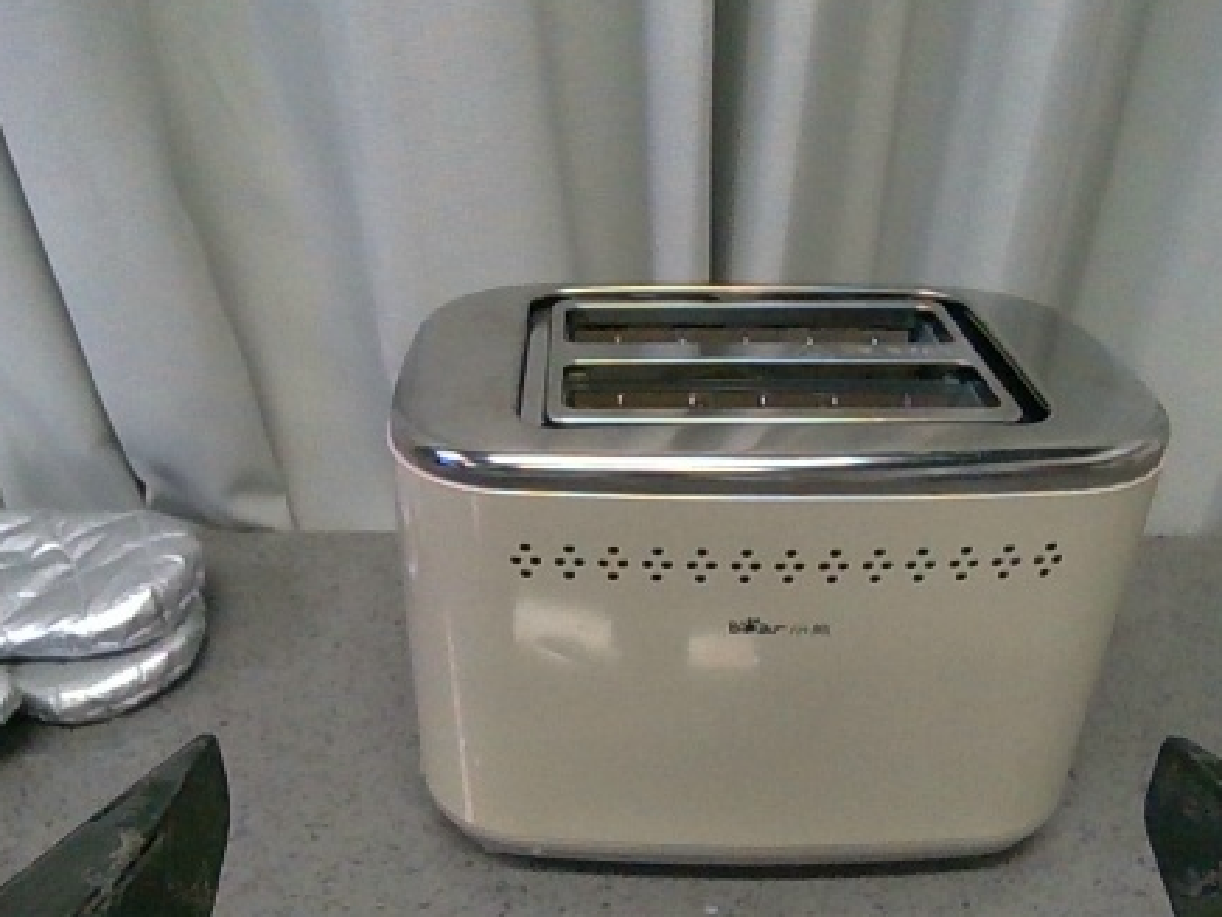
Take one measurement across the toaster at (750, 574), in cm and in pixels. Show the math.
Physical size ≈ 23.0 cm
Edge pixels: (404, 574), (1125, 574)
Size in pixels = 1125 - 404 = 721 px
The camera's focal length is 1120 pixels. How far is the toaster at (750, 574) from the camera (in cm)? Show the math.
Distance from the camera = focal length × physical size / size in pixels = 1120 × 23.0 / 721 = 35.7 cm
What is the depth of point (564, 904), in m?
0.404
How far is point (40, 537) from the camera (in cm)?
54.5
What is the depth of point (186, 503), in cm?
60.9
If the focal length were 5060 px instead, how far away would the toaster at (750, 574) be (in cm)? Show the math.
Distance from the camera = focal length × physical size / size in pixels = 5060 × 23.0 / 721 = 161.4 cm
